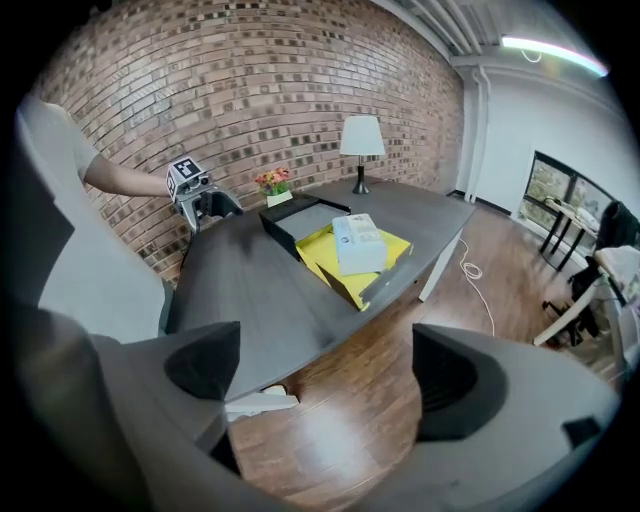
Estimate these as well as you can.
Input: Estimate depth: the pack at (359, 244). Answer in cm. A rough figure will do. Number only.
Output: 28
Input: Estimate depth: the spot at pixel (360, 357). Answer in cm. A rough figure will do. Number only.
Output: 81
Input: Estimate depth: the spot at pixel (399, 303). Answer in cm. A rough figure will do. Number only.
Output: 104
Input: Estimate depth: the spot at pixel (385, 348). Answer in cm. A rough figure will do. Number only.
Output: 82
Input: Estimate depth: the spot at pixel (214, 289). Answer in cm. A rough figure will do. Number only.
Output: 36
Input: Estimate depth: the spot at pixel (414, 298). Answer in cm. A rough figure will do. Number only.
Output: 105
